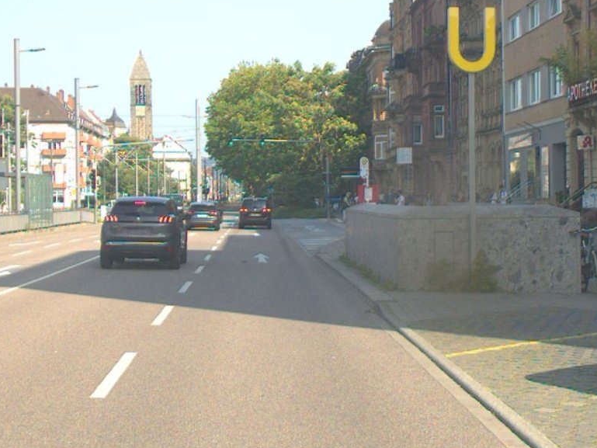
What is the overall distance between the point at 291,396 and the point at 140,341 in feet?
14.0

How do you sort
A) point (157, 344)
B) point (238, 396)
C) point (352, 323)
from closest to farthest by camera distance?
point (238, 396)
point (157, 344)
point (352, 323)

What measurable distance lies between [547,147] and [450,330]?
142 ft

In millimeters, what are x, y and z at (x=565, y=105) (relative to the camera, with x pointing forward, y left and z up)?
(52780, -11273, 4757)

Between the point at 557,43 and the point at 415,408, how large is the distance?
156 feet

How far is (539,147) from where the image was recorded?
58420mm

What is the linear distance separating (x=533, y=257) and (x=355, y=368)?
32.2 ft

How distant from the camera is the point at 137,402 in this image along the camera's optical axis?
9.62 m

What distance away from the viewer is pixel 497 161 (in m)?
68.8

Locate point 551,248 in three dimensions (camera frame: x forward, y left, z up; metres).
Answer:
(20.74, -4.19, -0.40)

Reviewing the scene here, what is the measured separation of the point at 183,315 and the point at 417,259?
5090 mm

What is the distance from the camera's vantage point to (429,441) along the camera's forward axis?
806cm

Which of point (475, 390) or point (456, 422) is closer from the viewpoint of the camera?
point (456, 422)

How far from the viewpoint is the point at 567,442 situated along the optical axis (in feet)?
25.8

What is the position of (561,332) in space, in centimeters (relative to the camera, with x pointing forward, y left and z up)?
(1447, -304, -120)

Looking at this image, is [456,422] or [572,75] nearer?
[456,422]

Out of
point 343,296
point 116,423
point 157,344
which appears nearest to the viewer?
point 116,423

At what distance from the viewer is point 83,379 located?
1087 centimetres

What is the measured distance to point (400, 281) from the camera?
67.4 feet

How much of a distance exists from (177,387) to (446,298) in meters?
8.89

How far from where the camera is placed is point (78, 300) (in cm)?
1961

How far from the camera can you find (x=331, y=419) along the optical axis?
8.92 meters
